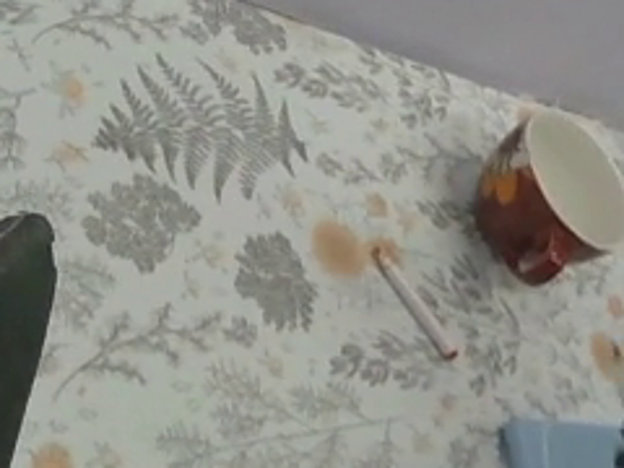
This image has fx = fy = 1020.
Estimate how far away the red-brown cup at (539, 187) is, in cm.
68.9
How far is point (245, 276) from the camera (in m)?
0.583
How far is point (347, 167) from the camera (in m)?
0.690
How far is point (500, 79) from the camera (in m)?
0.867
